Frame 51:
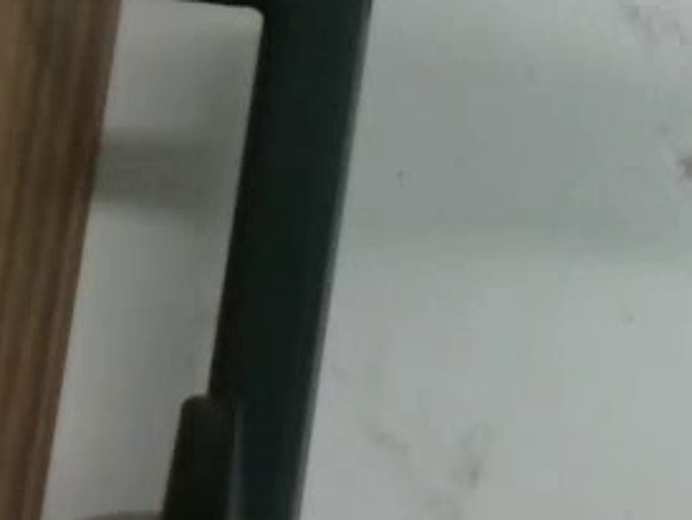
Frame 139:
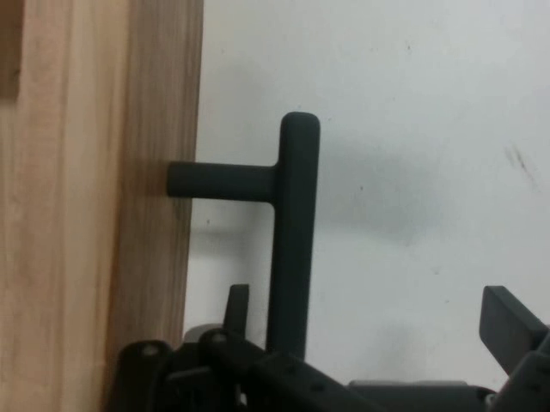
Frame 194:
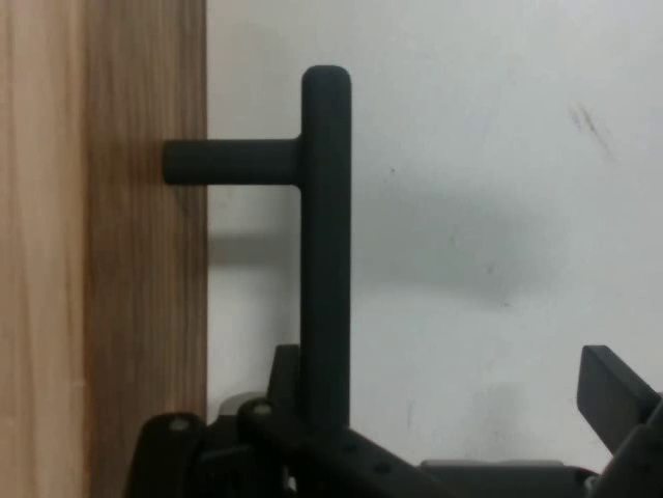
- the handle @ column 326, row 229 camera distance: 0.179 m
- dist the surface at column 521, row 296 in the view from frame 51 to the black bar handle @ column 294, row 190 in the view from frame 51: 0.083 m
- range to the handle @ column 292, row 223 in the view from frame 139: 0.191 m
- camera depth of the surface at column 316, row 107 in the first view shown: 0.220 m
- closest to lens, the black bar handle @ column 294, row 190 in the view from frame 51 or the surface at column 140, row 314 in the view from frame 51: The black bar handle @ column 294, row 190 in the view from frame 51
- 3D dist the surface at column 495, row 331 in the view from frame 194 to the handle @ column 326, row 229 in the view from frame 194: 0.112 m
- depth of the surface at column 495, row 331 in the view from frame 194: 0.258 m
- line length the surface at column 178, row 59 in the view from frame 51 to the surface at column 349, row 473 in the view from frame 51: 0.088 m
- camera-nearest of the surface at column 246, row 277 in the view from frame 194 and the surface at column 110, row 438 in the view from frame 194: The surface at column 110, row 438 in the view from frame 194
